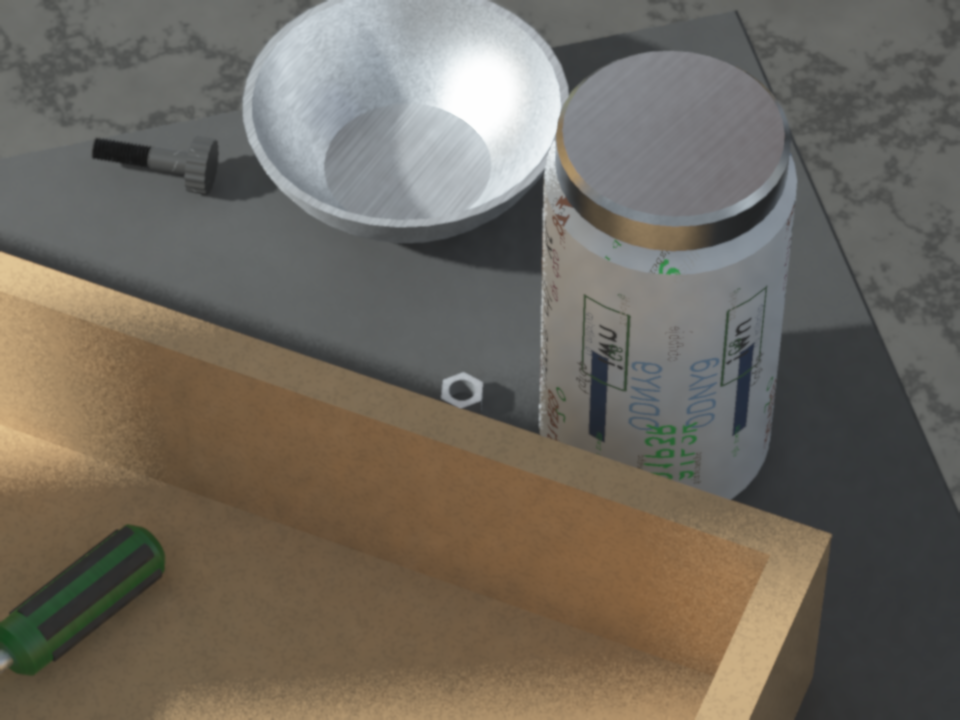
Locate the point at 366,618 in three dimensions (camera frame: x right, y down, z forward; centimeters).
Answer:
(-3.5, 8.0, 108.7)

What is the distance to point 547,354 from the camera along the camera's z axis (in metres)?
1.082

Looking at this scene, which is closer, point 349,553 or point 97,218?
point 349,553

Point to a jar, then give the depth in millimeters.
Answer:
(666, 268), 1011 millimeters

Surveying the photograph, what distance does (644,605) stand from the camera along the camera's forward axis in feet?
3.476

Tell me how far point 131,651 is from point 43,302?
110mm

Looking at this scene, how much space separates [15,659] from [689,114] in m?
0.261

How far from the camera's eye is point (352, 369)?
115.1 centimetres

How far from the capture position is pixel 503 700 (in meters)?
1.068

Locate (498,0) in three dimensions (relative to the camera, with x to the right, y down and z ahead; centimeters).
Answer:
(1.2, -23.3, 227.7)

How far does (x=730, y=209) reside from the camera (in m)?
1.001

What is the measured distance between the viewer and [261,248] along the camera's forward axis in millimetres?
1183

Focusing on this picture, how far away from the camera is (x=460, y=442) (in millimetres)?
1039

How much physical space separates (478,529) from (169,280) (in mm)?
169

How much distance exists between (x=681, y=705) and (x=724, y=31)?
285 mm

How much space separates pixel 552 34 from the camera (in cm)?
225.9

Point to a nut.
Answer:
(465, 386)

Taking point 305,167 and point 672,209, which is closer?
point 672,209

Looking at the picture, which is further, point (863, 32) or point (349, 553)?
point (863, 32)
